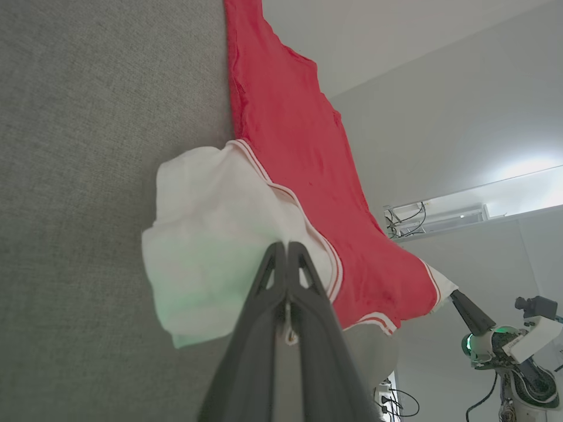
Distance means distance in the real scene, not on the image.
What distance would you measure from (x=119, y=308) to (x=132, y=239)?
0.037 metres

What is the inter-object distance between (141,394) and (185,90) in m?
0.202

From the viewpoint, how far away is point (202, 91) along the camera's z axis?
0.235 m

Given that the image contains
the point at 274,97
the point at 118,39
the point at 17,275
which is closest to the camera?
the point at 17,275

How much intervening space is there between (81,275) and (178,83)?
0.147 meters

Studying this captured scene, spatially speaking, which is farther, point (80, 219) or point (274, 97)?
point (274, 97)

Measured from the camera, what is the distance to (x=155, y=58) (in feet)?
0.667

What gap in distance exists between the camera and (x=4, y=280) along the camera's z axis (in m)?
0.121

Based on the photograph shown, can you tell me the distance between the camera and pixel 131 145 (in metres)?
0.175

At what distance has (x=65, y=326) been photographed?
0.137m

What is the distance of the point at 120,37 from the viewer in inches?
7.25

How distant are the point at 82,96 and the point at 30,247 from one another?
0.276 ft

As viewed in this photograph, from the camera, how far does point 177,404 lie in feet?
0.583

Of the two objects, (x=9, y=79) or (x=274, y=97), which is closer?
(x=9, y=79)

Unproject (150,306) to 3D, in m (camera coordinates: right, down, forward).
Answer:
(-0.076, 0.055, 0.170)

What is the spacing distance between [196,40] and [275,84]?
9.9 cm

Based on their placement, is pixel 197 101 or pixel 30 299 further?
pixel 197 101

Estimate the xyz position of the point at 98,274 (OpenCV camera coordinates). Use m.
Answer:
(-0.094, 0.032, 0.150)

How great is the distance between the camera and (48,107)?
0.143 m

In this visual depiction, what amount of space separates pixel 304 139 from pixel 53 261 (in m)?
0.273

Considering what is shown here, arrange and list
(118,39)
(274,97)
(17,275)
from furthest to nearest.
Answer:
(274,97) → (118,39) → (17,275)

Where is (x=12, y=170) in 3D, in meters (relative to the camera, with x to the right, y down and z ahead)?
(-0.119, -0.018, 0.127)

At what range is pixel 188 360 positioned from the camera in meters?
0.186
